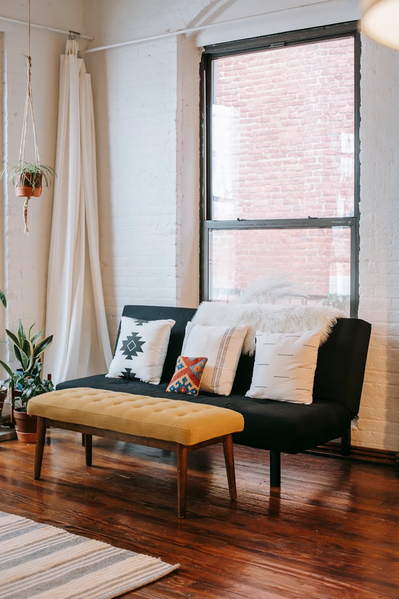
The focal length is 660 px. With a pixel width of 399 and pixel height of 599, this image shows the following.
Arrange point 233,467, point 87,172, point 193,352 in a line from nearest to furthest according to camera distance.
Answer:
point 233,467 → point 193,352 → point 87,172

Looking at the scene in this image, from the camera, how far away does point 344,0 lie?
166 inches

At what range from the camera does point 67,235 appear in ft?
17.0

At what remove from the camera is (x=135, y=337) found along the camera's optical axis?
458cm

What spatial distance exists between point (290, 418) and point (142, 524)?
0.94m

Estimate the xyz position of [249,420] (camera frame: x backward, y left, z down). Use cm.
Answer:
(-355, -27, 65)

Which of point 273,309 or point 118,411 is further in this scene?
point 273,309

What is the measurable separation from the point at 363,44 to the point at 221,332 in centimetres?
202

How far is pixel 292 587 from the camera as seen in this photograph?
7.91 ft

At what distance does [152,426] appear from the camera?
3.23 meters

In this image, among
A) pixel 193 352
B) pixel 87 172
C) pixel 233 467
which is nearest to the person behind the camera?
pixel 233 467

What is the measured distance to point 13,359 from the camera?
500 centimetres

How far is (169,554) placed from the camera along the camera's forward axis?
2689mm

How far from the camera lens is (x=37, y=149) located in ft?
15.8

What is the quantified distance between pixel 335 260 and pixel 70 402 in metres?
2.03

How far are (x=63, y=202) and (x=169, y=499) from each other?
2728mm

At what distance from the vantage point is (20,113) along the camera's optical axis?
4.99 m

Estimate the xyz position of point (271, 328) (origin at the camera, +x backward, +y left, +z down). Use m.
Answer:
(-4.19, -0.46, 0.18)

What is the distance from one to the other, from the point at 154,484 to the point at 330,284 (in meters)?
1.82

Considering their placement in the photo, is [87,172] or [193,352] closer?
[193,352]

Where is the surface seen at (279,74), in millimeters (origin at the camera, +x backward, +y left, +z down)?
(-4695, -567, -1601)

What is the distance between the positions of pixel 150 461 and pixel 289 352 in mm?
1109

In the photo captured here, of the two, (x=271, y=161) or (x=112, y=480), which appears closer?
(x=112, y=480)
